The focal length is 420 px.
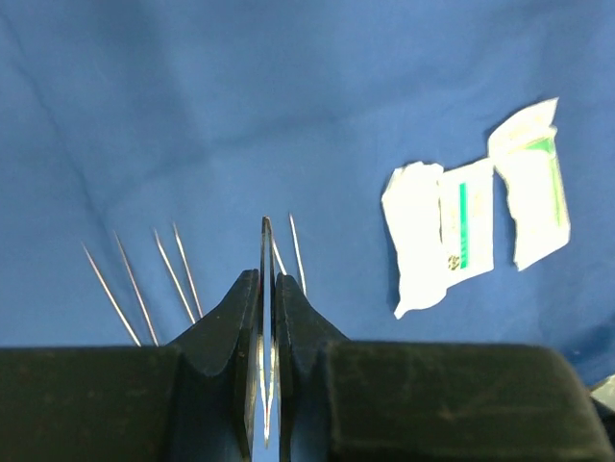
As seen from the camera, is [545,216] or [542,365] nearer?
[542,365]

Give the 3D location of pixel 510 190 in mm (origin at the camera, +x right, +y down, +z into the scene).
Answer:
(153, -31, 327)

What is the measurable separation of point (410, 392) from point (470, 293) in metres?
0.342

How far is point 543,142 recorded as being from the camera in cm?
32.6

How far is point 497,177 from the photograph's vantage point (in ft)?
1.056

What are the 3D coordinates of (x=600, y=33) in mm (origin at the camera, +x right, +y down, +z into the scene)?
(215, -146, 324)

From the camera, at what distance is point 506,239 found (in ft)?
1.139

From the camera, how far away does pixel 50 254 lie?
0.683ft

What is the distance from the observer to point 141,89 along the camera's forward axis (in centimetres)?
20.6

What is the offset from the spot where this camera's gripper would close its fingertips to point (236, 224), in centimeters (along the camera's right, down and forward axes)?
(-2.7, -2.3, 9.9)

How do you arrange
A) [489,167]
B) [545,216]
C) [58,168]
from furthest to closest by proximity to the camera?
[545,216] → [489,167] → [58,168]

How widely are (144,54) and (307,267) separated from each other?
0.519 feet

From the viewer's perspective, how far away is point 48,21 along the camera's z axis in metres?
0.181

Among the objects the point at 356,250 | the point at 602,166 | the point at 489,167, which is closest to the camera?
the point at 356,250

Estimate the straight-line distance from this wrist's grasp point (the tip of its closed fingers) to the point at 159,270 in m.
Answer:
0.113

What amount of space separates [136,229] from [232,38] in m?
0.115

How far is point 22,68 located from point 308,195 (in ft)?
0.541

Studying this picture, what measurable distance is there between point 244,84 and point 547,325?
358mm

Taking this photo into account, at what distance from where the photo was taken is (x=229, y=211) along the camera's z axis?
244 mm

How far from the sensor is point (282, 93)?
237mm

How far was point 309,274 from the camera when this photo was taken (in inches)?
11.02

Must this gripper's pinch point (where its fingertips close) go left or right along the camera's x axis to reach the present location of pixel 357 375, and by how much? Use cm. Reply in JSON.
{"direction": "right", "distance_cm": 2.0}

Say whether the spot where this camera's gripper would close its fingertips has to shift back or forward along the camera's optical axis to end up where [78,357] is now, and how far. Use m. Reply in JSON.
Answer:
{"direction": "back", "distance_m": 0.116}

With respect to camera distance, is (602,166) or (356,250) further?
(602,166)

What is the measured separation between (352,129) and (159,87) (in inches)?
4.62

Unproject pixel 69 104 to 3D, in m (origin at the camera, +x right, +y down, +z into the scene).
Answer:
(-0.117, -0.062, 0.194)

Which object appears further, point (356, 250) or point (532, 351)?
point (356, 250)
